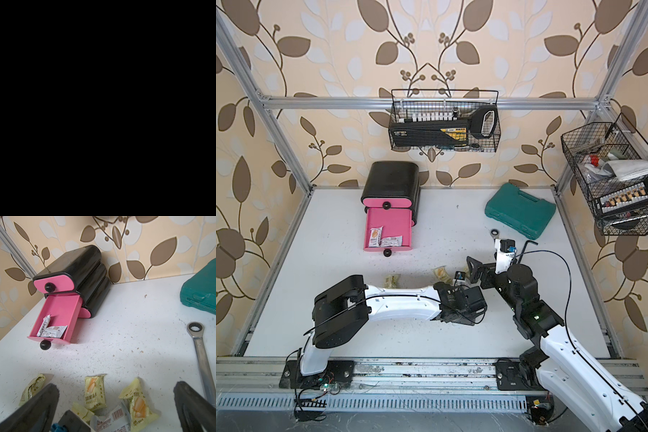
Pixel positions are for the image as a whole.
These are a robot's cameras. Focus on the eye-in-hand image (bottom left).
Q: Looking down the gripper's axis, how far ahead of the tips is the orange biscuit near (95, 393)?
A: Still 10.9 cm.
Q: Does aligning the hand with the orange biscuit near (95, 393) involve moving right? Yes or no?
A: no
